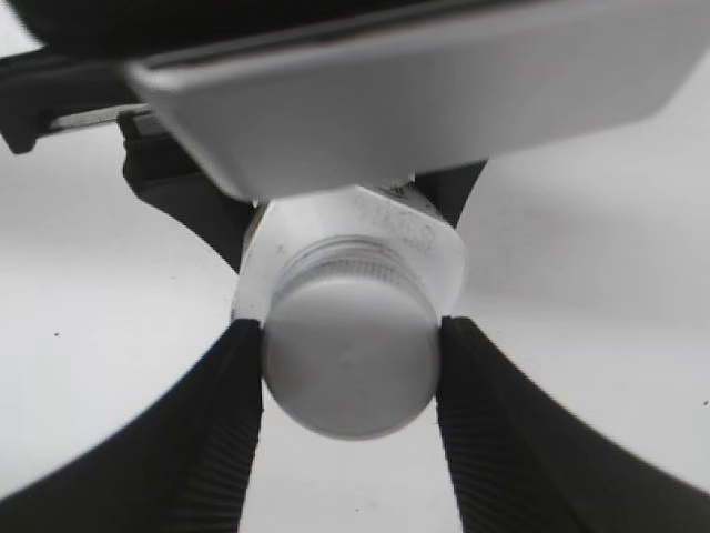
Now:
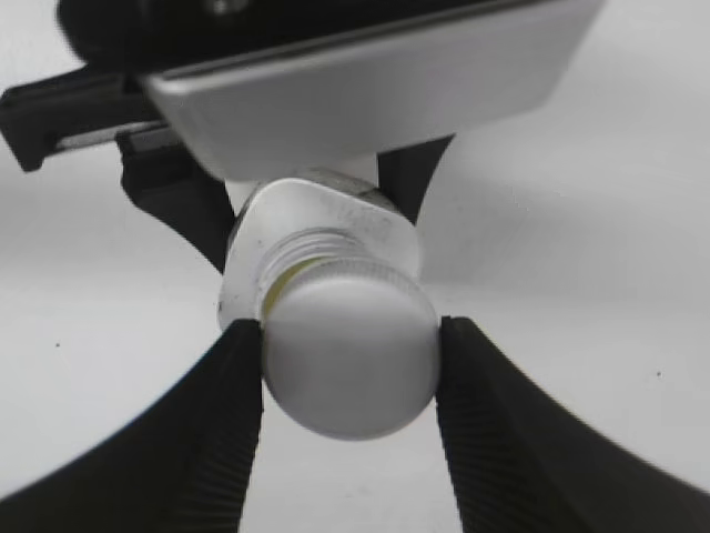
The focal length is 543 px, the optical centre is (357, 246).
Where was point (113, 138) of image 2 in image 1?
[115, 118]
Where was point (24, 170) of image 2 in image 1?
[15, 152]
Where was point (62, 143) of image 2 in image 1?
[58, 123]
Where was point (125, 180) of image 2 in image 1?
[128, 167]
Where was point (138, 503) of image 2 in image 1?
on the gripper
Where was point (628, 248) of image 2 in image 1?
[686, 262]
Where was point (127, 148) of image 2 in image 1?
[130, 131]
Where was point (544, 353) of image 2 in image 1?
[581, 371]
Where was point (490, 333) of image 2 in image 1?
[525, 347]
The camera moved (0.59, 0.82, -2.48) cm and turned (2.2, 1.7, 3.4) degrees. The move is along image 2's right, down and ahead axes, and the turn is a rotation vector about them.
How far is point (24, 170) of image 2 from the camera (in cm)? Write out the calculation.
Same point in image 1: (15, 152)
Lens distortion: small
Without the rotation = (15, 152) rotated by (-2.2, -1.7, -3.4) degrees = (-11, 193)
Shift in x = -11 − 24 = -35 px
Pixels from centre = -11 − 357 = -368 px
Depth = (focal length × move right − pixels from centre × move ahead) ÷ shift = (543 × 0.59 − (-368) × (-2.48)) ÷ (-35) = (320.37 − 912.64) ÷ (-35) = -592.27 ÷ (-35) = 16.9 cm
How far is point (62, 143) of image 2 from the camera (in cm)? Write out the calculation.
Same point in image 1: (58, 123)
Lens distortion: small
Without the rotation = (58, 123) rotated by (-2.2, -1.7, -3.4) degrees = (33, 161)
Shift in x = 33 − 62 = -29 px
Pixels from centre = 33 − 357 = -324 px
Depth = (focal length × move right − pixels from centre × move ahead) ÷ shift = (543 × 0.59 − (-324) × (-2.48)) ÷ (-29) = (320.37 − 803.52) ÷ (-29) = -483.15 ÷ (-29) = 16.7 cm
